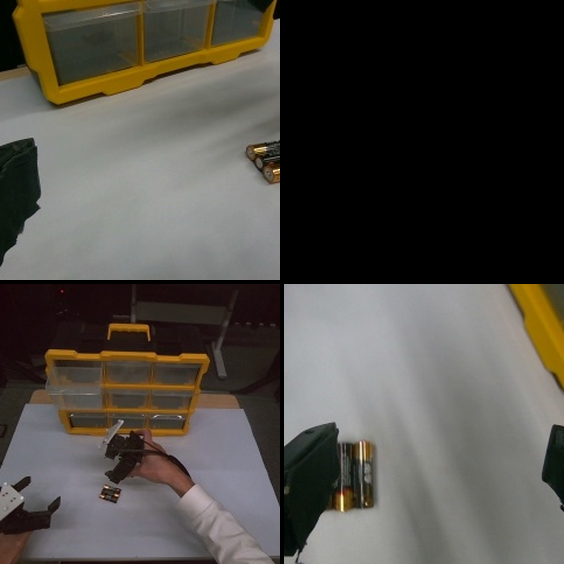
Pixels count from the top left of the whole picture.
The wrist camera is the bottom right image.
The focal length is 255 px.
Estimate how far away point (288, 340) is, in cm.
21.5
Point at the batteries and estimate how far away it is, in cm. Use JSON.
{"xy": [356, 474], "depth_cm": 18.7}
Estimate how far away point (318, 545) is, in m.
0.18
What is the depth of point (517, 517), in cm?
20.6
